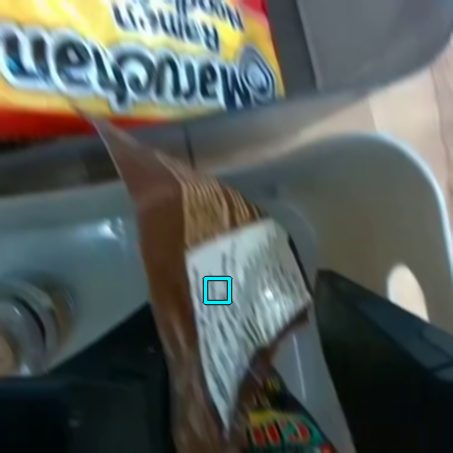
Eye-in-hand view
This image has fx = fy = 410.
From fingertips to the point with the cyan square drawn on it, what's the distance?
Around 1.1 inches, I'd say.
